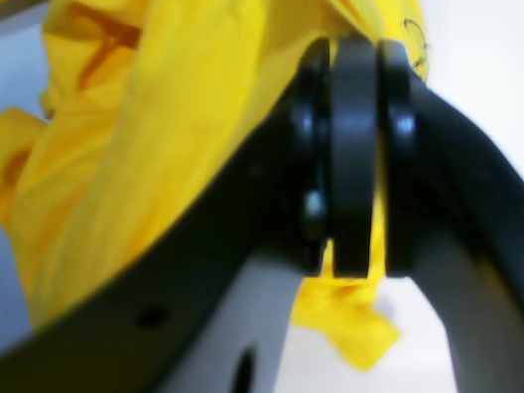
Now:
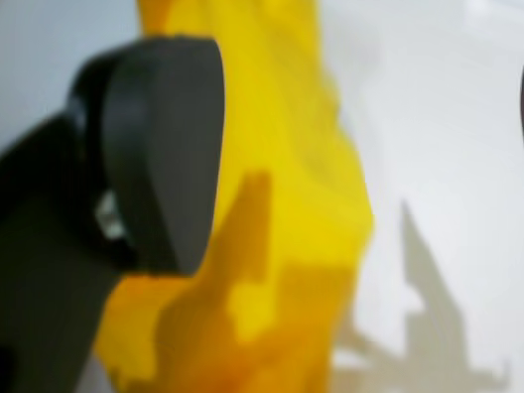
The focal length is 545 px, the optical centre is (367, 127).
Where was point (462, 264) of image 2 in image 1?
out of view
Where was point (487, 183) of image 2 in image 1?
out of view
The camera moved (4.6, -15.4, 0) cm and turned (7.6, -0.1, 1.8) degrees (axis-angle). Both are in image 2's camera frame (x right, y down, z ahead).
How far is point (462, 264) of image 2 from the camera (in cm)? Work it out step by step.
Same point in image 1: out of view, so can't triangulate
Estimated depth ~ 32.8 cm
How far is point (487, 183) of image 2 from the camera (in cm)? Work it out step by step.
Same point in image 1: out of view, so can't triangulate
Estimated depth ~ 33.9 cm
